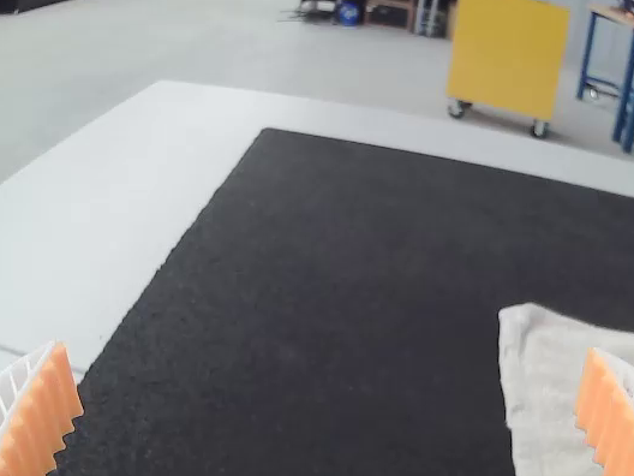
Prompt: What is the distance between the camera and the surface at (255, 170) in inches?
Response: Roughly 30 in.

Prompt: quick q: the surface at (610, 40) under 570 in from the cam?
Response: Yep.

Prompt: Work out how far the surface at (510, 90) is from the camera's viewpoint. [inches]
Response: Roughly 156 in.

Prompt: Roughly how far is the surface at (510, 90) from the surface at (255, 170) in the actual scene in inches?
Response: Roughly 141 in.

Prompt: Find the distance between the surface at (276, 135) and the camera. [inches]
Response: Roughly 35 in.

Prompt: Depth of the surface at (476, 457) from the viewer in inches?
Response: Roughly 15 in.

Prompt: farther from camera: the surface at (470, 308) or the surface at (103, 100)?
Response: The surface at (103, 100).

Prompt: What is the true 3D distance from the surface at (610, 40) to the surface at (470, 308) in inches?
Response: Roughly 252 in.

